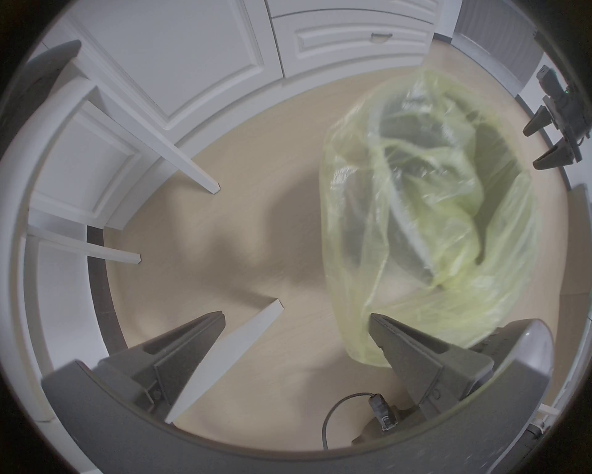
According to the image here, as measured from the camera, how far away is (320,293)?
0.312 m

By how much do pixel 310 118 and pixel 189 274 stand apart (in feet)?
1.798

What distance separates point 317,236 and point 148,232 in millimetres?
540

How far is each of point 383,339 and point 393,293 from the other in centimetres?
26.6

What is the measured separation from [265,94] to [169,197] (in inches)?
17.05

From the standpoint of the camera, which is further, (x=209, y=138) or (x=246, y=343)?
(x=209, y=138)

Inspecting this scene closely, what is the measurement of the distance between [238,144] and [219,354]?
0.494 metres

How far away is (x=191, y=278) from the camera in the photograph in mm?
361

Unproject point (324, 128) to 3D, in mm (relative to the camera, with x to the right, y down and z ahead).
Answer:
(80, -300, 386)

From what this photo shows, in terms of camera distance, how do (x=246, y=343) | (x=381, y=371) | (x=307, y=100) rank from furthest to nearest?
(x=307, y=100) → (x=381, y=371) → (x=246, y=343)

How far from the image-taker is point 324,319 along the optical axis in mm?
300

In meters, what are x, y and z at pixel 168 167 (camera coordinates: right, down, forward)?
(-0.406, -0.223, 0.400)

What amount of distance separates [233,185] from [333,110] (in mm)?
370

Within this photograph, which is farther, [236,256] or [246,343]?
[236,256]

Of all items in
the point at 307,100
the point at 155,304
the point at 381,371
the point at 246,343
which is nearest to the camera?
the point at 246,343

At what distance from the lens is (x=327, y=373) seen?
10.77 inches

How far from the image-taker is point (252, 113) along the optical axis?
1.357ft

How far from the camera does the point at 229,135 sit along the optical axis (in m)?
0.427

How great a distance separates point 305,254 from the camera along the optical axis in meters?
0.333

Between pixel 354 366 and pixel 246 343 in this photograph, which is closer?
pixel 246 343

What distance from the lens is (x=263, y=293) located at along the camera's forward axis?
0.329m

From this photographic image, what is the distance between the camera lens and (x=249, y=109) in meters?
0.395

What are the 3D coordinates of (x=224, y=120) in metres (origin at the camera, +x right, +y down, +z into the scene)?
(-0.211, -0.348, 0.386)
